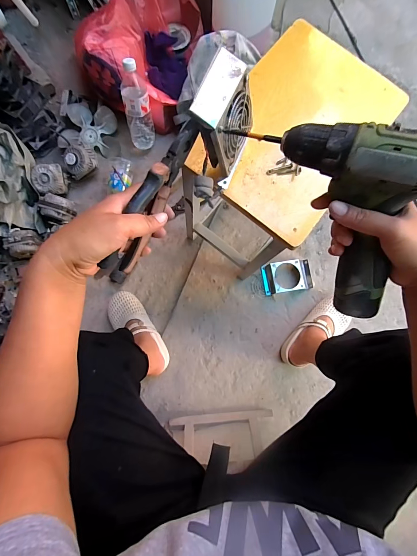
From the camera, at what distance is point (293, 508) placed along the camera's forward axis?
0.275m

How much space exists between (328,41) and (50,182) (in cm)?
74.6

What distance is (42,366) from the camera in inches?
11.07

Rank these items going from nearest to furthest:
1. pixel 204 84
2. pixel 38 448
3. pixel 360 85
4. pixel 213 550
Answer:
pixel 213 550 → pixel 38 448 → pixel 204 84 → pixel 360 85

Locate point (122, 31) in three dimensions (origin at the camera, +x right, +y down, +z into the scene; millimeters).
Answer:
(-225, -647, 751)

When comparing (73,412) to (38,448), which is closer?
(38,448)

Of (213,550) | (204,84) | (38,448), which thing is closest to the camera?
(213,550)

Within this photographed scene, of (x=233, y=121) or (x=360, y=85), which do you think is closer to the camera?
(x=233, y=121)

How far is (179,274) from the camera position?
85.9cm

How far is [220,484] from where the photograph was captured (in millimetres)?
416

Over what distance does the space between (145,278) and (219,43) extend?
66.8 centimetres

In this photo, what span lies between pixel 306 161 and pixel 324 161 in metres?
0.018

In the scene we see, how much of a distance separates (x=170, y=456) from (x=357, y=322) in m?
0.676

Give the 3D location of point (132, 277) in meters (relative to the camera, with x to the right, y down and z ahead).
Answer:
(-0.230, -0.001, 0.870)

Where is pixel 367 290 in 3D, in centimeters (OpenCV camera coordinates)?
(17.1, 1.3, 30.9)

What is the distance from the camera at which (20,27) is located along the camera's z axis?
926 mm

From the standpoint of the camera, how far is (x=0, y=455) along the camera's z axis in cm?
26.3

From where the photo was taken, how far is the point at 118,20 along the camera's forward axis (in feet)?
2.493

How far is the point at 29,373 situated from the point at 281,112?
0.498 metres

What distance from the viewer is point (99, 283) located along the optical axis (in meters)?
0.865

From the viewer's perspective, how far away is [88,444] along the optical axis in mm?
344

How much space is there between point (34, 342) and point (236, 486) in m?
0.352

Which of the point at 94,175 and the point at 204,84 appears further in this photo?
the point at 94,175
